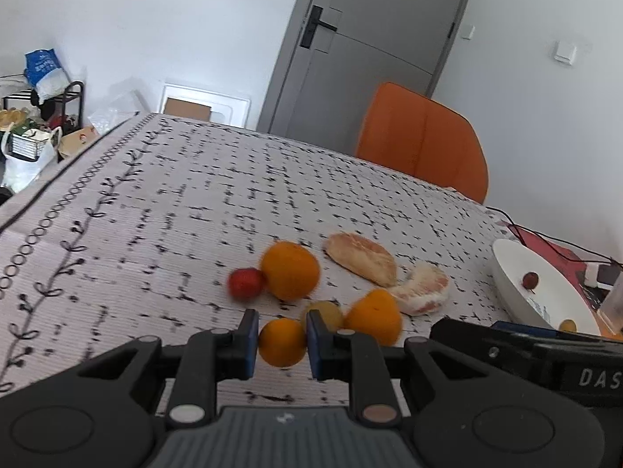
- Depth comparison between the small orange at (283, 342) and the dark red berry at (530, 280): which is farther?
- The farther one is the dark red berry.
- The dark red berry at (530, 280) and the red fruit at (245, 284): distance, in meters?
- Approximately 0.371 m.
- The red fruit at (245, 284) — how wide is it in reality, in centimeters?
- Something like 2.5 cm.
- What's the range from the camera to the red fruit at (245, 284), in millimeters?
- It's about 201 mm away.
